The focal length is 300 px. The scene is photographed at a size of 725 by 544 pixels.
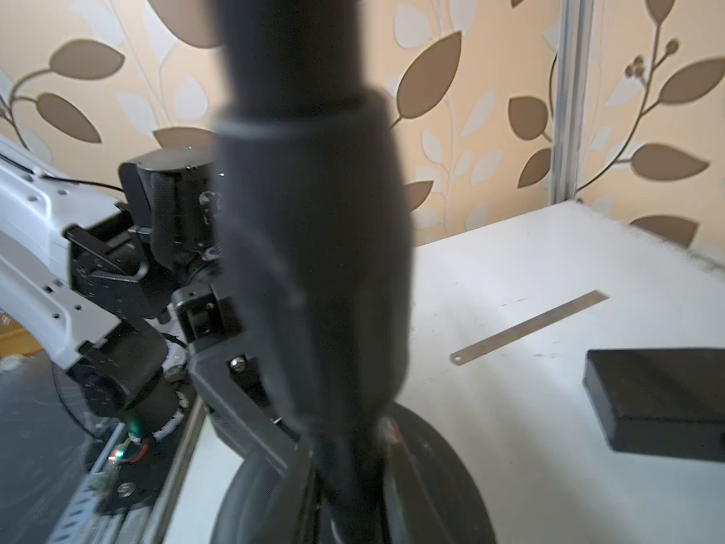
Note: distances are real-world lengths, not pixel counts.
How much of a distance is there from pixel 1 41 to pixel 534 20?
0.872 meters

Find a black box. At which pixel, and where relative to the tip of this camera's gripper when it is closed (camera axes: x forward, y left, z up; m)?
(680, 399), offset (0.158, -0.252, -0.044)

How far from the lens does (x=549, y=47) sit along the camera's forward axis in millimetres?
550

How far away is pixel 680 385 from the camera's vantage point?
0.262 m

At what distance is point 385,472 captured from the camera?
0.075 meters

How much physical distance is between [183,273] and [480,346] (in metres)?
0.344

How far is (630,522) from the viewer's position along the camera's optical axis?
0.237 meters

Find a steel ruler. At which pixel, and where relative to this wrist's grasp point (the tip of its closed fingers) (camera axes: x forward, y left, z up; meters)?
(529, 324), offset (0.311, -0.219, -0.014)

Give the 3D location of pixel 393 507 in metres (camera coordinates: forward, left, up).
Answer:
(0.066, -0.006, -0.047)

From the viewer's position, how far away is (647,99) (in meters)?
0.469

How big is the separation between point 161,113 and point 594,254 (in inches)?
29.69

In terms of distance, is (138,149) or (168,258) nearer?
(168,258)

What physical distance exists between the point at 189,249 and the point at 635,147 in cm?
65.1

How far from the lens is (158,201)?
0.203m

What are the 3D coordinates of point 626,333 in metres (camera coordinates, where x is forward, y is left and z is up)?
(0.365, -0.298, -0.065)

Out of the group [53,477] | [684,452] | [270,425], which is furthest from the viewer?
[53,477]

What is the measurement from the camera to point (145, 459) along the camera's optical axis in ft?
1.181

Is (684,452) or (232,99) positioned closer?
(232,99)

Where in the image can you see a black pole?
(313, 235)

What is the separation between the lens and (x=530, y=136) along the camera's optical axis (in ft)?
2.018
